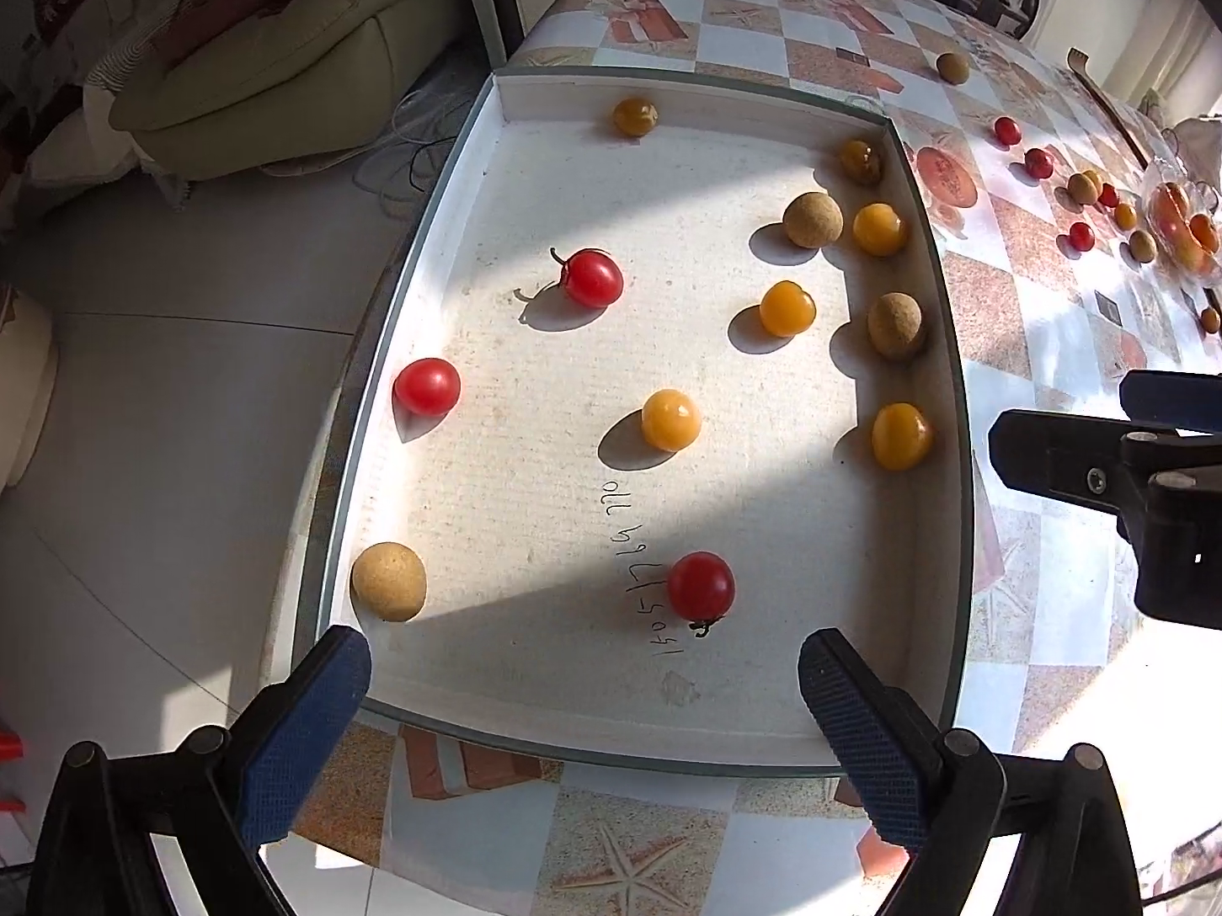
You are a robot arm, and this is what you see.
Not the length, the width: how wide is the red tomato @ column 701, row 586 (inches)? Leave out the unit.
0.9
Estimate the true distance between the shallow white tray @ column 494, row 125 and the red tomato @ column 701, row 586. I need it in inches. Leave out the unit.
9.4
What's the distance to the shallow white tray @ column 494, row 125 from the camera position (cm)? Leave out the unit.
21.9
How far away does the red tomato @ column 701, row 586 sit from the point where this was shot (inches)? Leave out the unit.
6.0
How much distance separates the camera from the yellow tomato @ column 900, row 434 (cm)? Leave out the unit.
15.9
